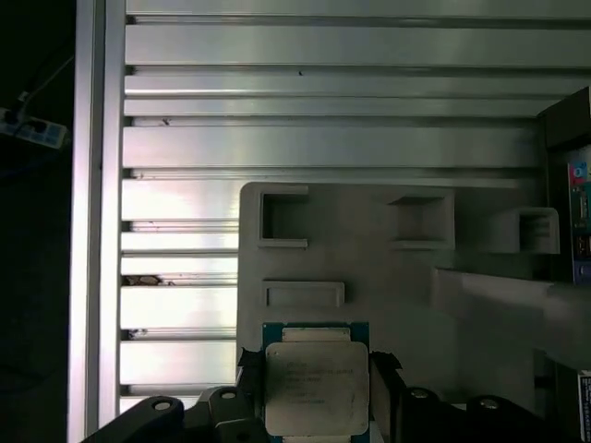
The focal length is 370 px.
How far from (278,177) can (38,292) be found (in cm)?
111.8

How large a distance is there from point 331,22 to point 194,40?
107mm

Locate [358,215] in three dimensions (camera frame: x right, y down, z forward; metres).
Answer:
(0.047, -0.008, 0.267)

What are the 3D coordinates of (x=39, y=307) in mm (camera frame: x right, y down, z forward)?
(-756, 240, 1073)

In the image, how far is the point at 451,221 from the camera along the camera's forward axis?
9.07 inches

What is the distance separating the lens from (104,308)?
266 mm

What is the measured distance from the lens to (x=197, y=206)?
0.271m

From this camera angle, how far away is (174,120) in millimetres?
277

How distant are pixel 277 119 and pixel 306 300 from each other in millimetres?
137

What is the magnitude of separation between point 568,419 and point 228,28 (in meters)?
0.381

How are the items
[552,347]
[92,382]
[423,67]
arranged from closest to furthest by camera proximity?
1. [552,347]
2. [92,382]
3. [423,67]

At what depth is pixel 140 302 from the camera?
0.878ft

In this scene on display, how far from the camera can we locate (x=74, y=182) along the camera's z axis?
0.270 m

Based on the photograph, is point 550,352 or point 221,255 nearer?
point 550,352

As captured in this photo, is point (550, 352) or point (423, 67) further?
point (423, 67)

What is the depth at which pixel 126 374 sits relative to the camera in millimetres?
265

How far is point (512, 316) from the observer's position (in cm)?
17.2

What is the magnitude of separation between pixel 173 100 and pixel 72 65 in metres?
1.094

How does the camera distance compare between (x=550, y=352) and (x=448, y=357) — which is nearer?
(x=550, y=352)

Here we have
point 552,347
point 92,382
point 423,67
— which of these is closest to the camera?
point 552,347

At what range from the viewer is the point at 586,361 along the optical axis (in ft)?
0.420

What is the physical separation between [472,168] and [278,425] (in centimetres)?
23.1

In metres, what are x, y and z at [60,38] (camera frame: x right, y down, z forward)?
(-0.720, -0.582, 1.115)
